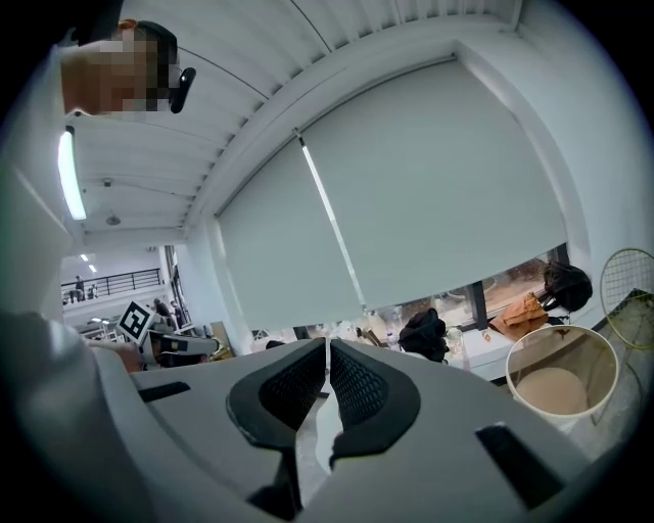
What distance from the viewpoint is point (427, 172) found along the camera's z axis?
2.787ft

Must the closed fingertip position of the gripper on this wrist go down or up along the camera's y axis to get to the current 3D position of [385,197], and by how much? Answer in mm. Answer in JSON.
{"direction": "up", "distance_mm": 515}

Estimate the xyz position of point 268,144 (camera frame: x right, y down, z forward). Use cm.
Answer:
(-62.3, -122.7, 130.4)

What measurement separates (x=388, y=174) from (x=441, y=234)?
0.55m

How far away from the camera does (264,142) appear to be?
1.27 metres

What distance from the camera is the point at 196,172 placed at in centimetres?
143.2

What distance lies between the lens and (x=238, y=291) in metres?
1.91

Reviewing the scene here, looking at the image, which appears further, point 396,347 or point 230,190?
point 230,190

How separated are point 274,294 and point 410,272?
4.327 feet

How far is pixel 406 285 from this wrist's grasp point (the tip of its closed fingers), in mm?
1061

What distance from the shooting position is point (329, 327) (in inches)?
73.85

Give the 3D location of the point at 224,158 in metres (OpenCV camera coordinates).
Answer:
(-1.186, -1.190, 1.362)

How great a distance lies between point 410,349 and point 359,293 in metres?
0.55

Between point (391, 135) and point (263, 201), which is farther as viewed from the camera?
point (263, 201)

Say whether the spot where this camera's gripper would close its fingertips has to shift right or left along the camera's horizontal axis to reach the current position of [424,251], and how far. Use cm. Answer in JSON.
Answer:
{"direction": "right", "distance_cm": 64.5}

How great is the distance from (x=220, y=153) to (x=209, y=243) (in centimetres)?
118.3

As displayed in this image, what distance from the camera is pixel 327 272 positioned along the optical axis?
1.27m

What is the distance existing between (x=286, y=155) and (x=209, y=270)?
181.0 cm

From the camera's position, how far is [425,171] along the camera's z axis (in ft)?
2.80

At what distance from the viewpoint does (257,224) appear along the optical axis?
5.224 feet

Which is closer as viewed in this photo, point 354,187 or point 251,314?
point 354,187

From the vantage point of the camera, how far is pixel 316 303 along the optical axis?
1360mm

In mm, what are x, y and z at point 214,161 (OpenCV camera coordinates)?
(-1397, -1239, 1428)

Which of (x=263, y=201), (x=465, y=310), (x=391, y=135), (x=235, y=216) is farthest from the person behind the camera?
(x=235, y=216)

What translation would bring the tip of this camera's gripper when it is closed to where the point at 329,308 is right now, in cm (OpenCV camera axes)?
(1.5, 34.2, 119.7)

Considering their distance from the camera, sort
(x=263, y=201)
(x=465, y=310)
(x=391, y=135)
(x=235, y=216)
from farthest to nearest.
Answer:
(x=235, y=216)
(x=263, y=201)
(x=465, y=310)
(x=391, y=135)

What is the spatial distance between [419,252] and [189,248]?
340.1 cm
